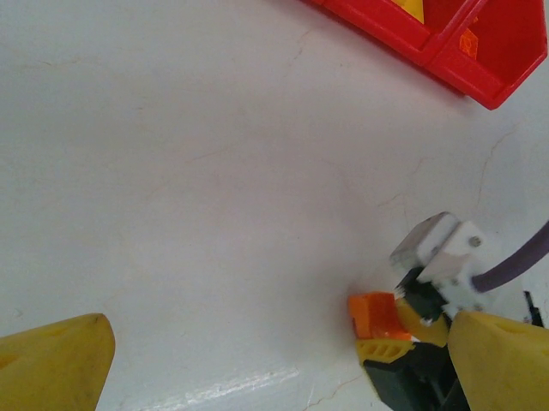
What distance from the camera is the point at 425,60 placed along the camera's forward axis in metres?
0.31

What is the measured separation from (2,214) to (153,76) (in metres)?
0.12

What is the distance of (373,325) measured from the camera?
0.25 meters

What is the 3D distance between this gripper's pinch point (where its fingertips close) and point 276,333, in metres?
0.15

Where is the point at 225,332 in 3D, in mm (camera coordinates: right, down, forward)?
(-32, 83, 218)

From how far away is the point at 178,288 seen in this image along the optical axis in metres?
0.21

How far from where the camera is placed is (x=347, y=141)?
0.963 feet

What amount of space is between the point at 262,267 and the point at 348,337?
0.10 meters

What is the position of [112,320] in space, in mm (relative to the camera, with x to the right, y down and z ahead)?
(-91, 65, 188)

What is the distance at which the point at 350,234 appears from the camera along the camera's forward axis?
0.925 ft

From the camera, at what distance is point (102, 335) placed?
0.09 meters

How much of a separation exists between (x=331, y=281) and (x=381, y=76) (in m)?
0.20

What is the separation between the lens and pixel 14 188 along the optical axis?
0.17 meters

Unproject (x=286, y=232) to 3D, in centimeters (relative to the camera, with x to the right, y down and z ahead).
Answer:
(0.9, 2.0, 25.2)

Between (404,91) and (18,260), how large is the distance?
0.34 metres

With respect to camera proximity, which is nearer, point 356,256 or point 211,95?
point 211,95

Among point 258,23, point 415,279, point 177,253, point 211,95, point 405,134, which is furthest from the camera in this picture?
point 405,134

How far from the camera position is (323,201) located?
10.72 inches

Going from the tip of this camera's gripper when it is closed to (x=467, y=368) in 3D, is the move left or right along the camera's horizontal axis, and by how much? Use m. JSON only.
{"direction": "right", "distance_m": 0.048}

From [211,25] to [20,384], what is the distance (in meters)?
0.24

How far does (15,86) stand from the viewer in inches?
7.03

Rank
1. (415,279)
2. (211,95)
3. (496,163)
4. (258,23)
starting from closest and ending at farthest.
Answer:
1. (415,279)
2. (211,95)
3. (258,23)
4. (496,163)

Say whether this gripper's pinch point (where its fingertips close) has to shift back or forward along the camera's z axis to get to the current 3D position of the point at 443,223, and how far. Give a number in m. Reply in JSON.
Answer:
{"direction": "forward", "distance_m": 0.080}

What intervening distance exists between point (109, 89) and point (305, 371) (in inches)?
9.10

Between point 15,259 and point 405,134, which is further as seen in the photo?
point 405,134

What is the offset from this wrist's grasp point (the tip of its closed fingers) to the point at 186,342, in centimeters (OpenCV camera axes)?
(-5.6, 5.0, 11.2)

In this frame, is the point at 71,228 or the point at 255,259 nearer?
the point at 71,228
